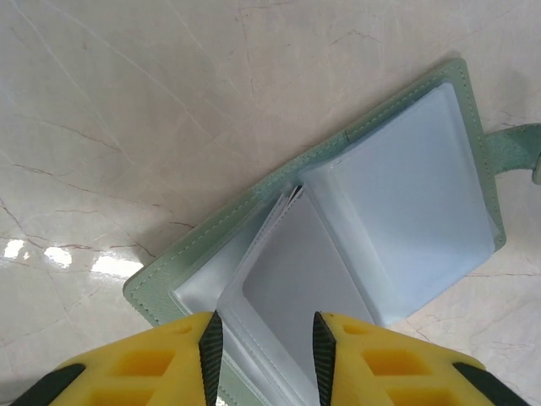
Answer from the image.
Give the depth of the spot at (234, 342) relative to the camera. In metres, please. approximately 0.144 metres
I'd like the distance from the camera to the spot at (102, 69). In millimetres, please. approximately 105 millimetres
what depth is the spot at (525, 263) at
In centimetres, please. approximately 18.9 centimetres
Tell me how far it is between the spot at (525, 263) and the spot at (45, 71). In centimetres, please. approximately 24.6 centimetres
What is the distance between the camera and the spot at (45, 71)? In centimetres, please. approximately 10.1 centimetres
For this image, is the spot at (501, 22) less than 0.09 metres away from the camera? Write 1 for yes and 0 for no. 0
